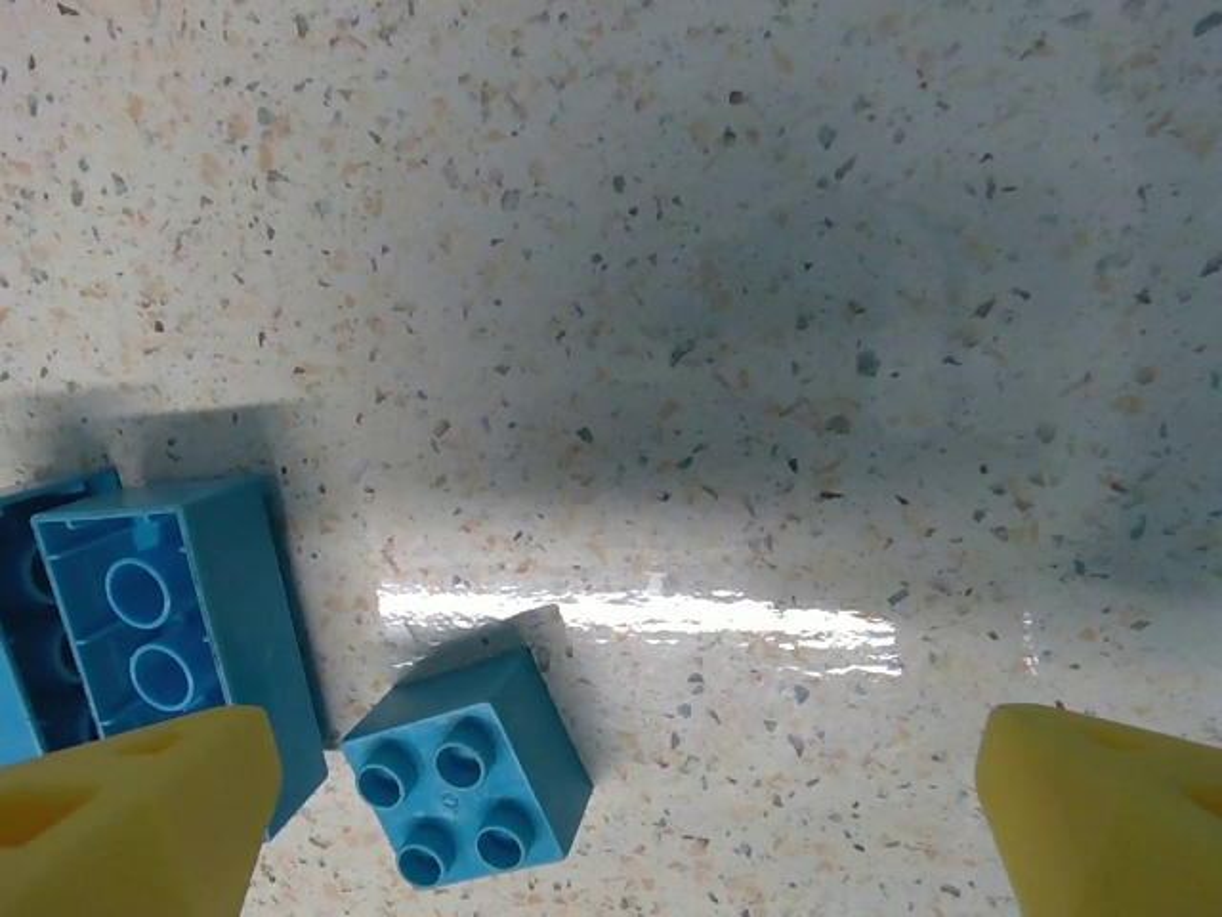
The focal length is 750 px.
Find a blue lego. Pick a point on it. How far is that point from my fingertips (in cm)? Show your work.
Where the fingertips would meet: pixel (624, 744), depth ≈ 9.3 cm
Blue lego: pixel (472, 778), depth ≈ 12.4 cm
Forward = object depth − fingertip depth = 12.4 − 9.3 = 3.1 cm
Right of the fingertips ≈ -2.5 cm
Down from the fingertips ≈ 1.8 cm
Total distance = √(forward² + right² + down²) = √(3.1² + (-2.5)² + 1.8²) = 4.4 cm
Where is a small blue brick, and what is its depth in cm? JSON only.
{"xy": [44, 707], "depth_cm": 14.2}
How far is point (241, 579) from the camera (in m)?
0.131
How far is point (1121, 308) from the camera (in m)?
0.105
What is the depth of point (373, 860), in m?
0.160
